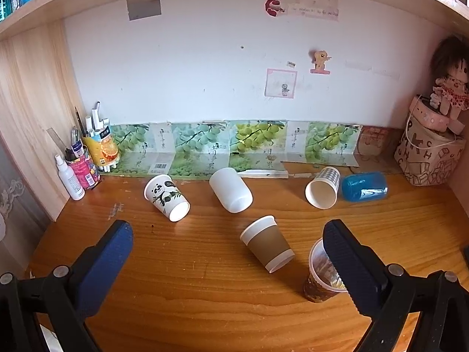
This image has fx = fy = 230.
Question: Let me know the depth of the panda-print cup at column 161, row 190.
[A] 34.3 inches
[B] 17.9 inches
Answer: [B]

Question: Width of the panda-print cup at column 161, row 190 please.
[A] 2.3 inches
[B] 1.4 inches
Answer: [A]

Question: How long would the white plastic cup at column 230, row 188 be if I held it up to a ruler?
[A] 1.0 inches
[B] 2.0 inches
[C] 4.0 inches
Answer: [C]

